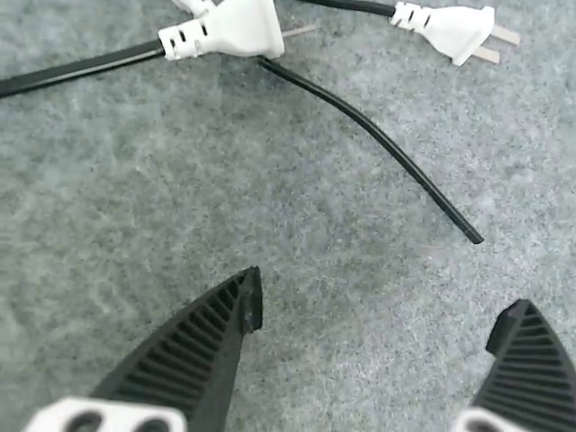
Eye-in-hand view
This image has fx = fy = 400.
how far is it the surface at [33, 331] to the surface at [346, 53]
Measure in meters. A rough figure will do. Number only.

0.15

What distance separates the surface at [392, 69] from the camera, in meters? A rough figure will do. Number only.

0.18

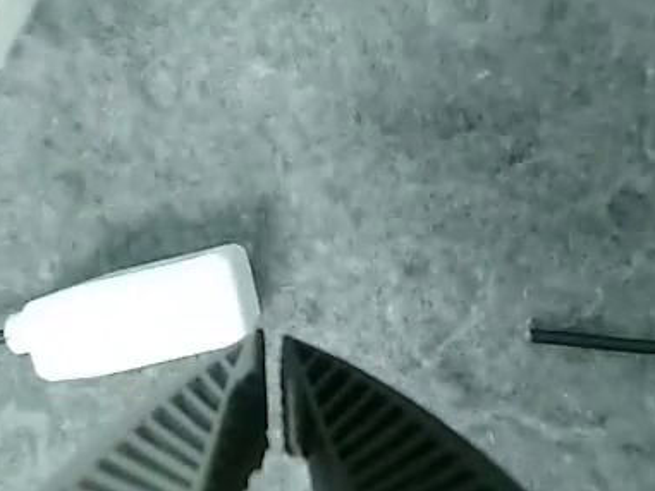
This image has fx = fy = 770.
how far is it the surface at [410, 150] to the surface at [372, 270]
Measure in meters. A rough figure will do. Number only.

0.03

What distance separates the surface at [410, 150] from the camera, in meters? A rough figure will do. Number only.

0.20

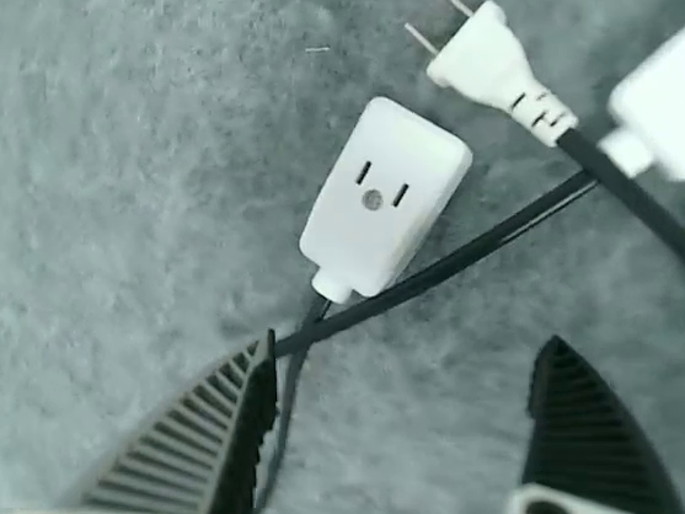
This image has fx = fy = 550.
how far is it the surface at [453, 54] to the surface at [593, 333]
Measure in meters. A rough figure will do. Number only.

0.09

What distance separates the surface at [453, 54] from the camera, in meters? A rough figure will do. Number only.

0.15

